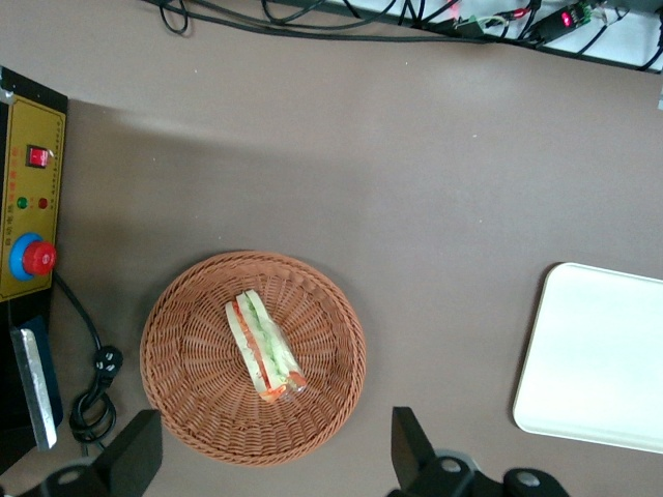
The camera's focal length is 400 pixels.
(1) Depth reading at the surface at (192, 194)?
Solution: Roughly 0.561 m from the viewpoint.
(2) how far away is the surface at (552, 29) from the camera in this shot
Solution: I'd estimate 0.550 m.
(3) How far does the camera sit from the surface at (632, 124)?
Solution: Depth: 0.584 m.
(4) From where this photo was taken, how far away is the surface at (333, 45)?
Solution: Close to 0.552 m.
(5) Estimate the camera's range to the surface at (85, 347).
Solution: 0.572 m or so.
